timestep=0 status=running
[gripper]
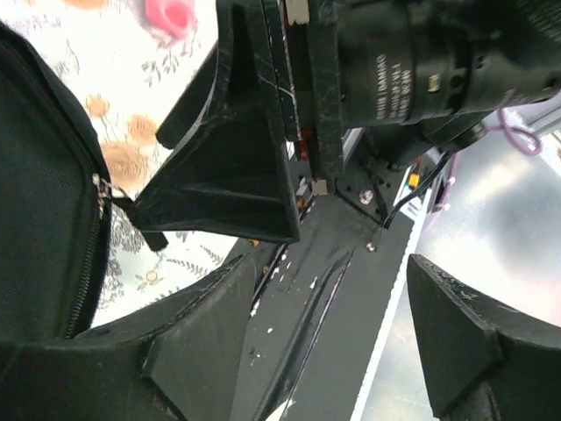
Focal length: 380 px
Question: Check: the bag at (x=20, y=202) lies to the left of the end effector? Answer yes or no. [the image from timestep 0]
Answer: Yes.

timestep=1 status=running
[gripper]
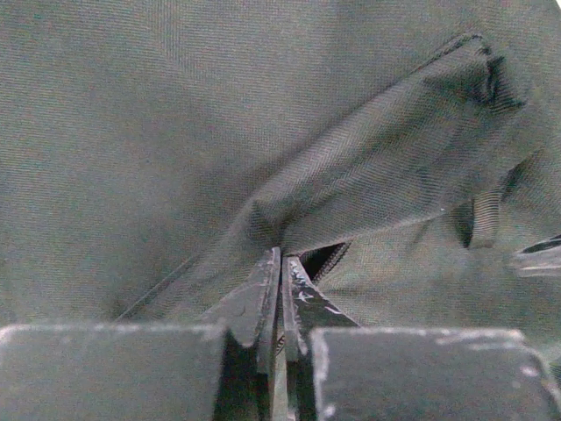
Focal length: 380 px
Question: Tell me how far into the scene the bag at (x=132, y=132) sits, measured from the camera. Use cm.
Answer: 15.9 centimetres.

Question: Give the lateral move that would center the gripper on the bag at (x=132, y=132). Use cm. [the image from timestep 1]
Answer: Left: 6.3 centimetres.

